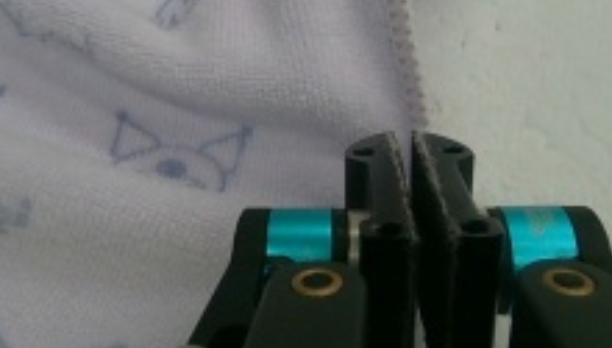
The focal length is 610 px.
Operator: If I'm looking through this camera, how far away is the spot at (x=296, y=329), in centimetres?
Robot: 6.3 centimetres.
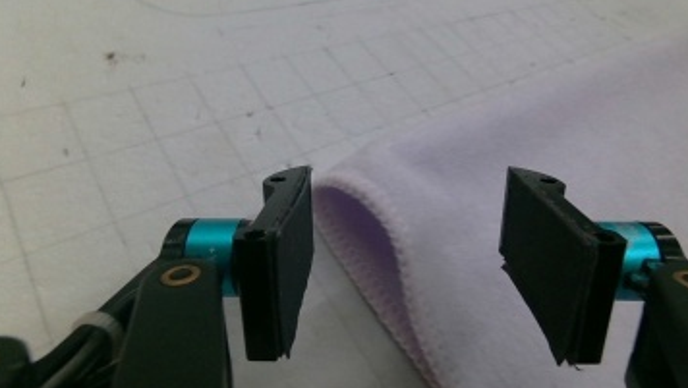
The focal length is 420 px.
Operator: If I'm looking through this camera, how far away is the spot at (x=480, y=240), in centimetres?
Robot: 12.6 centimetres.
